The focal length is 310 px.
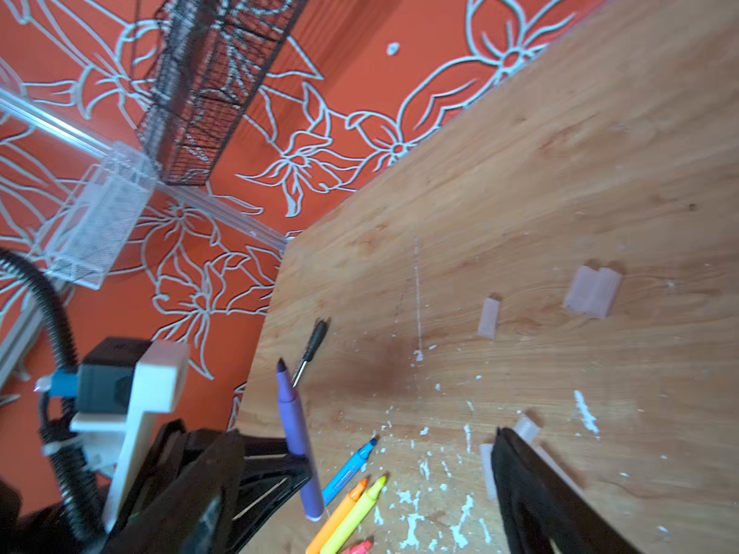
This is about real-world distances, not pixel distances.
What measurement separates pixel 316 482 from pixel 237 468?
15.6 centimetres

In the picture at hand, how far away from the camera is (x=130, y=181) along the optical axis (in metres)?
0.644

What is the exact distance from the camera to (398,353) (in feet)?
1.338

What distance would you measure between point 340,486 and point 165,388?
11.66 inches

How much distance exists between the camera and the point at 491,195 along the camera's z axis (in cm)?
38.4

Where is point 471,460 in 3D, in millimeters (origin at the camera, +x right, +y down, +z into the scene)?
(93, 155, 285)

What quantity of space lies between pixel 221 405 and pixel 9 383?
0.372m

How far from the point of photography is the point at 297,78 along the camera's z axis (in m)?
0.528

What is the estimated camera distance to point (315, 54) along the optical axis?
490 millimetres

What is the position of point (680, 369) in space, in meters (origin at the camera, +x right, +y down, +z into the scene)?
(0.202, 0.056, 0.204)

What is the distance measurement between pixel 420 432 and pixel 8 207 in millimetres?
867

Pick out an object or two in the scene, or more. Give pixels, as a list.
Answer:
- cap (526, 427)

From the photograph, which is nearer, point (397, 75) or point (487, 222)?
point (487, 222)

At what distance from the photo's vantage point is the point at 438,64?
474 mm

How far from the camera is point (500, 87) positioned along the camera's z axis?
0.445 meters

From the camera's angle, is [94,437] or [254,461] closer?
[94,437]

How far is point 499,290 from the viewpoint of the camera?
0.328 meters
